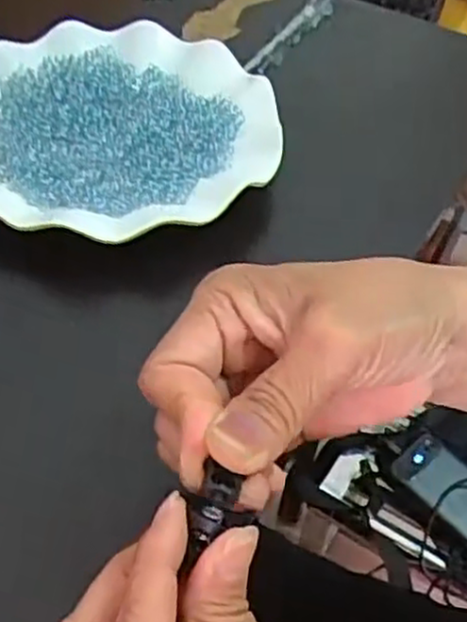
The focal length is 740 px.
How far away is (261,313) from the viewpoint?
0.831 ft

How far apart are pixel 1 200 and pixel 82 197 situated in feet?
0.131

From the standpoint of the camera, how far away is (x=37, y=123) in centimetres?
41.5

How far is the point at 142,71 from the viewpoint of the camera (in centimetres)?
44.5

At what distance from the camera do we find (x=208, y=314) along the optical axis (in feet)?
0.827

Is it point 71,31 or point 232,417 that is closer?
point 232,417

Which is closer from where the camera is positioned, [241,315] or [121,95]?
[241,315]

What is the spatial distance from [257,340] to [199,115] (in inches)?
8.08

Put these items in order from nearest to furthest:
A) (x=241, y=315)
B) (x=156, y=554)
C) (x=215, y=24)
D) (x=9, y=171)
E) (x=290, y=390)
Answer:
(x=156, y=554) → (x=290, y=390) → (x=241, y=315) → (x=9, y=171) → (x=215, y=24)

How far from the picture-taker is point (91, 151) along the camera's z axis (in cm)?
40.3

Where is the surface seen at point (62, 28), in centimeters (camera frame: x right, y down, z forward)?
(-10.3, -17.1, 45.7)

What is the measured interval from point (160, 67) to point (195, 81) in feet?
0.078

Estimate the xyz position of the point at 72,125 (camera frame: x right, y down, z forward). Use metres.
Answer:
(-0.090, -0.103, 0.417)

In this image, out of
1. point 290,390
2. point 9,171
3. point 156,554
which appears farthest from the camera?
point 9,171

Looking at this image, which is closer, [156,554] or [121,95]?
[156,554]

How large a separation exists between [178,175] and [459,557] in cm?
51.2

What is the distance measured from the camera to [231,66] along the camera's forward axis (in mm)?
450

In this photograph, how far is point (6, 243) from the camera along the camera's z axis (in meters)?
0.389

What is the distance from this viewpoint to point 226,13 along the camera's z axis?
0.535m

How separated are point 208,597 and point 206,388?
6.4 centimetres

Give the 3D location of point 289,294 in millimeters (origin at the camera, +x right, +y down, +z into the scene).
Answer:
(19, -6, 252)

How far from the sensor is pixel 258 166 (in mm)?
393
